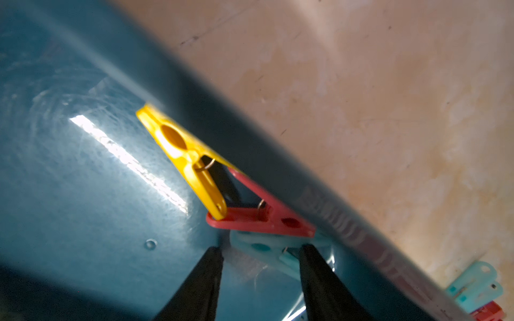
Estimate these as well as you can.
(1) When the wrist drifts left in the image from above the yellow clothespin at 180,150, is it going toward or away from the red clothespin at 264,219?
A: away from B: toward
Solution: A
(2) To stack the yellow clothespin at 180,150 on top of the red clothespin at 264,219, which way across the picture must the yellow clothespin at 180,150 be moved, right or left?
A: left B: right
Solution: B
